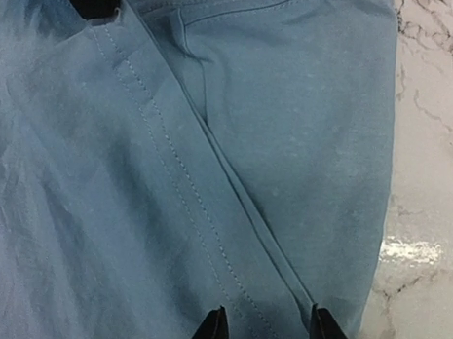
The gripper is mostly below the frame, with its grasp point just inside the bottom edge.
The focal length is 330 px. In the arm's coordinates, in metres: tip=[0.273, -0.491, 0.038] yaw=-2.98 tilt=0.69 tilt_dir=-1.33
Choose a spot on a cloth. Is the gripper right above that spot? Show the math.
Cloth: at (172, 161)
Where the gripper would land: (272, 312)
Offset right in the image ≈ -0.037 m
Offset up in the image ≈ 0.057 m
Image right, in the arm's axes = (cos(yaw), sin(yaw)) = (cos(-2.98), sin(-2.98)) = (-0.987, -0.161)
Image up, in the arm's axes = (-sin(yaw), cos(yaw)) = (0.161, -0.987)
Move = offset right * image right + offset up * image up = -0.037 * (-0.987, -0.161) + 0.057 * (0.161, -0.987) = (0.046, -0.050) m
New position = tip + move = (0.273, -0.491) + (0.046, -0.050) = (0.319, -0.541) m
Distance to move = sqrt(0.046^2 + (-0.050)^2) = 0.068 m
Lined up (within 0.02 m)? 0.068 >= 0.02, so no
